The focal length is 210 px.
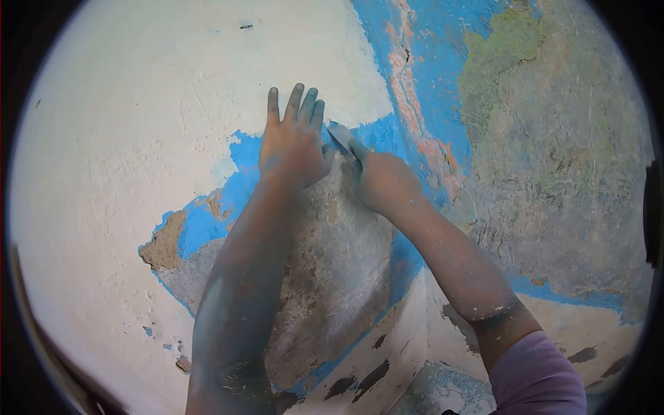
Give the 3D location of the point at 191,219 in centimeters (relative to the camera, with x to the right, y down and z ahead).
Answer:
(-17.1, 0.6, 20.9)

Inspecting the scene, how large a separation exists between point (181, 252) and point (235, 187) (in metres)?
0.107

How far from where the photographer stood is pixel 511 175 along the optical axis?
0.340 m

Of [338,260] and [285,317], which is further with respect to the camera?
[338,260]

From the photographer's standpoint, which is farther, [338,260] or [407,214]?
[338,260]

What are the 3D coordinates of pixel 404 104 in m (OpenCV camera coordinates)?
(0.164, -0.262, 0.442)

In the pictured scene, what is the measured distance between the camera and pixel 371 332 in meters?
0.523

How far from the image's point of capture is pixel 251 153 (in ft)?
0.847

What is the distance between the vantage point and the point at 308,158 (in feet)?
0.887

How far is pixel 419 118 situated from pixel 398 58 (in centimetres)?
15.3

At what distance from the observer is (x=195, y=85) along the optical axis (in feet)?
0.603

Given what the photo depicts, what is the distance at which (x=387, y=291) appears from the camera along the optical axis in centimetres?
54.5

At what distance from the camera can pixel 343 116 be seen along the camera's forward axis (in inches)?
14.24

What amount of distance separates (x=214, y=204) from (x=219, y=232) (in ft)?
0.115

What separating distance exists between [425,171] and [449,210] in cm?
12.5

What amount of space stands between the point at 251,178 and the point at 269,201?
0.073 meters

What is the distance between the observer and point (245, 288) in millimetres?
166

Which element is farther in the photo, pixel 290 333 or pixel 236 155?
pixel 290 333

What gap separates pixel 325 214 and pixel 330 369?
384 millimetres

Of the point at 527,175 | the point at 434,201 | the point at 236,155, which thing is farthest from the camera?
the point at 434,201

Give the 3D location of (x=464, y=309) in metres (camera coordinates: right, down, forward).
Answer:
(0.172, 0.127, 0.227)

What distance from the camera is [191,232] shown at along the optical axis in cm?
21.1

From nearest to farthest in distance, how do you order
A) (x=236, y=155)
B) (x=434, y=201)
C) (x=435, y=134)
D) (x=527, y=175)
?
(x=236, y=155) → (x=527, y=175) → (x=435, y=134) → (x=434, y=201)
